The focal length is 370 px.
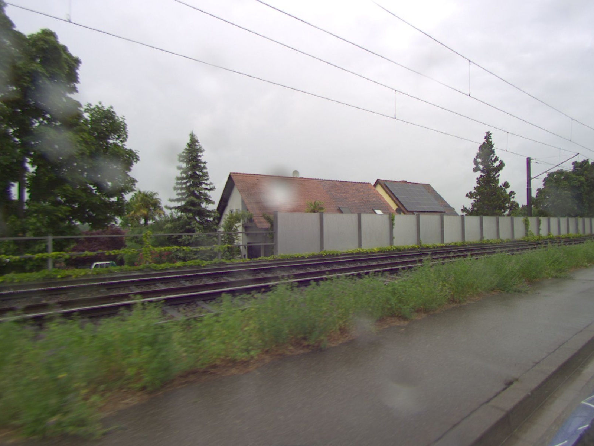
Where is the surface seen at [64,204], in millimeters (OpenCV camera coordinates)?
(-7229, -542, 11472)

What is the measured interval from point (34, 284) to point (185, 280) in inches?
137

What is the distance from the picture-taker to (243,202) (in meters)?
33.9

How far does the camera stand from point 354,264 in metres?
13.9

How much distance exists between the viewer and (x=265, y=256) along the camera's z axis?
564 inches

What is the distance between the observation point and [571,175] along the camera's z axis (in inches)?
1587

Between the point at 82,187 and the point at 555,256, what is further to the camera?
the point at 82,187

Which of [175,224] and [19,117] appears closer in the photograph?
[19,117]

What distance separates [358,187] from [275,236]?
2859cm

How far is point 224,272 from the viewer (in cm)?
1103

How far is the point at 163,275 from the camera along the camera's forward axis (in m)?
10.7

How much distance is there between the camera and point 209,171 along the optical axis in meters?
24.5

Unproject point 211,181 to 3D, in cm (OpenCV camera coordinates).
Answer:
(-587, -274, 2509)

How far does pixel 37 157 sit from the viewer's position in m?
10.8

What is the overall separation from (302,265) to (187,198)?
13097 millimetres

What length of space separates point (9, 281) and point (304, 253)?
381 inches

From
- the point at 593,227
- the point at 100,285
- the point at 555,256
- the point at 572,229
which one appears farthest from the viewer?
the point at 593,227

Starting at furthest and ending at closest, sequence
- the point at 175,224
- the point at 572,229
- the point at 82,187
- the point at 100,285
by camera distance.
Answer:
the point at 572,229
the point at 175,224
the point at 82,187
the point at 100,285

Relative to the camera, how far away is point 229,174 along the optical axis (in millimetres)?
34133

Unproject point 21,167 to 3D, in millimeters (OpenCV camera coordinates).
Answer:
(-8730, -1697, 11670)

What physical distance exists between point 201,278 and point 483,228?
2172cm

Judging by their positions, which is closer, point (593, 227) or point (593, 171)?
point (593, 227)

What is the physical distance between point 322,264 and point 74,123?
31.9 feet
